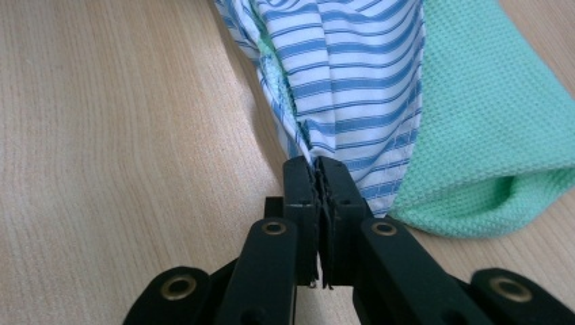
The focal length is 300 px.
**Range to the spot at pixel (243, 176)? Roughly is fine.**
12 cm.

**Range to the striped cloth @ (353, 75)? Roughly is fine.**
11 cm.

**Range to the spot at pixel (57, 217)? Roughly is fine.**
10 cm.

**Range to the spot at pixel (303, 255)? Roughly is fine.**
8 cm.

